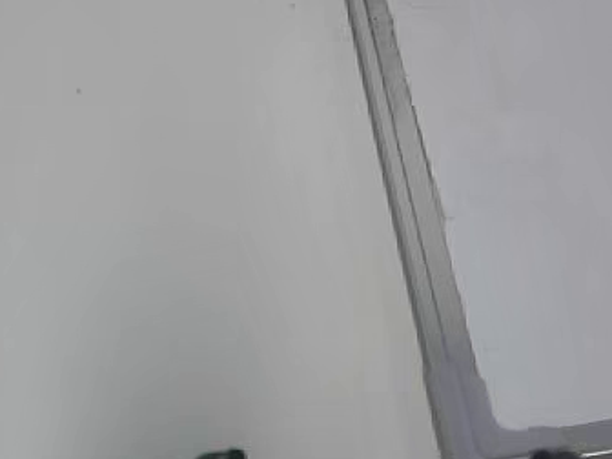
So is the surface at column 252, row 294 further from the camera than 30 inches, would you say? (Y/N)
N
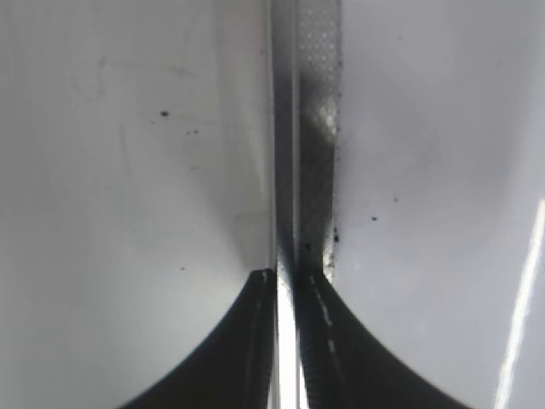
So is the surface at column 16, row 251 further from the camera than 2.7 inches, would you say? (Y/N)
Y
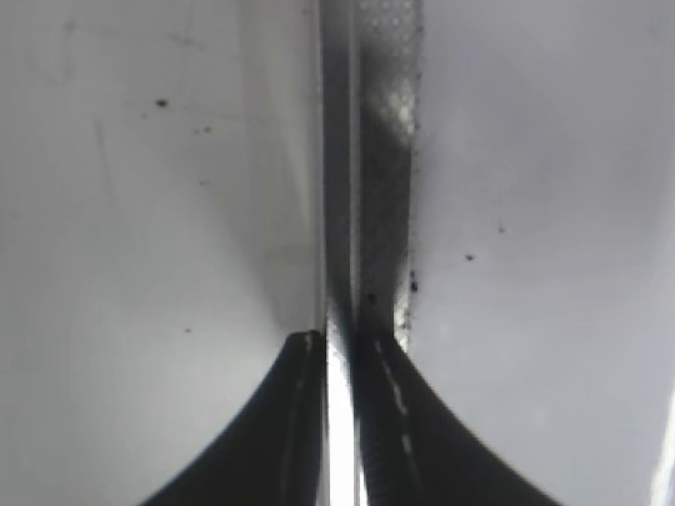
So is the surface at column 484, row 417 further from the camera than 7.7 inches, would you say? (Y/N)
N
